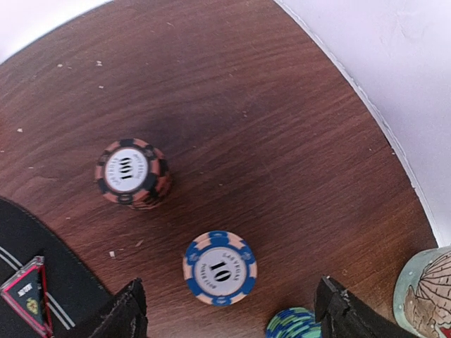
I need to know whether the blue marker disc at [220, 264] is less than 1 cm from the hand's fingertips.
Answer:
no
